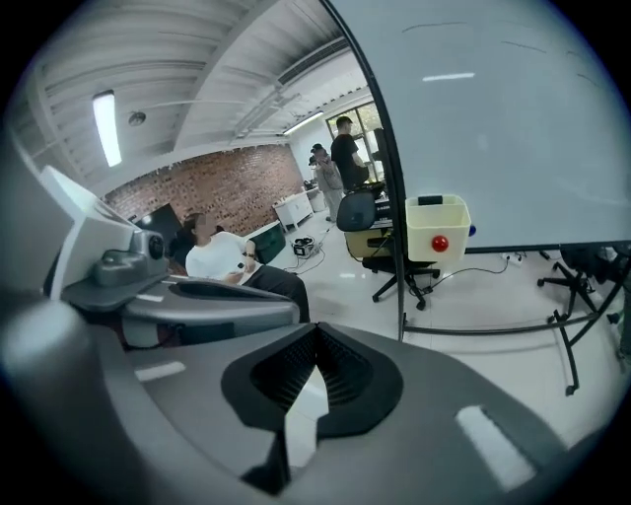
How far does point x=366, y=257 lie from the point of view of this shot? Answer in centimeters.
approximately 99.0 centimeters
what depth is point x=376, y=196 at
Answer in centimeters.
approximately 81.9 centimeters
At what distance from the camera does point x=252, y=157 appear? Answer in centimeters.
approximately 304.7 centimeters
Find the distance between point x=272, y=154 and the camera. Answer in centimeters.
approximately 343.2 centimeters
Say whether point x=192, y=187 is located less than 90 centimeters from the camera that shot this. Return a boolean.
false
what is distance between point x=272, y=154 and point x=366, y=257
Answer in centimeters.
approximately 386.8 centimeters
